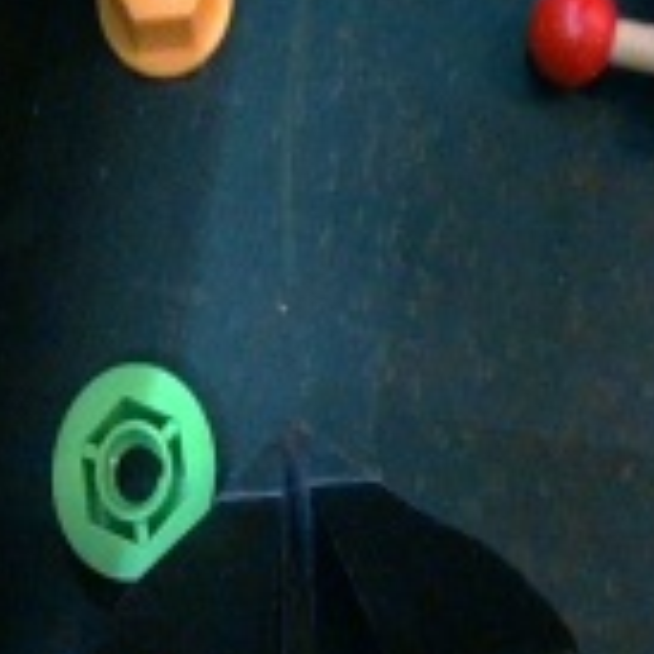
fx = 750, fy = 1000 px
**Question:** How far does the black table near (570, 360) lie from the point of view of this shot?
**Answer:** In this image, the depth of the black table near (570, 360) is roughly 7.1 in.

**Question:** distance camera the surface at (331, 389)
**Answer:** From the lens, the surface at (331, 389) is about 6.9 in away.

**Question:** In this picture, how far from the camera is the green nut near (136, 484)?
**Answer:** Looking through the camera, the green nut near (136, 484) is about 6.5 in away.

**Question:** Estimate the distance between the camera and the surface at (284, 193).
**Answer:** Seen from the camera, the surface at (284, 193) lies at a depth of 7.2 in.

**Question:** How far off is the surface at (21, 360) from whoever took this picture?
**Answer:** Relative to the camera, the surface at (21, 360) sits at a depth of 6.7 in.

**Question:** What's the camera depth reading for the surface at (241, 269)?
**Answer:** Relative to the camera, the surface at (241, 269) sits at a depth of 7.0 in.

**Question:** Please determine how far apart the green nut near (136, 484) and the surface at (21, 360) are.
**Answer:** The 3D distance between the green nut near (136, 484) and the surface at (21, 360) comes to 1.4 in.

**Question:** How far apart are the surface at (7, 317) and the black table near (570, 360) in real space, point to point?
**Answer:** Straight-line distance, the surface at (7, 317) to the black table near (570, 360): 5.2 in.

